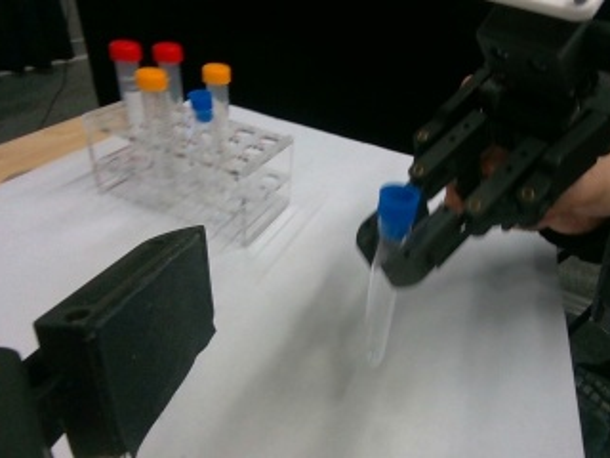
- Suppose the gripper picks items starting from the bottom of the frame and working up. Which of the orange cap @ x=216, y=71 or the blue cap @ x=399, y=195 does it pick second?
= the orange cap
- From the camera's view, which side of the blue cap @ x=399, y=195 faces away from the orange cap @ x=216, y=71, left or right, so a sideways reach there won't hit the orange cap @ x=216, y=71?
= right
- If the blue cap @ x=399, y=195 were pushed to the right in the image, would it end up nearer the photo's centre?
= no
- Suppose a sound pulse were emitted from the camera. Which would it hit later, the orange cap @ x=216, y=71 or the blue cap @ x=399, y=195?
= the orange cap
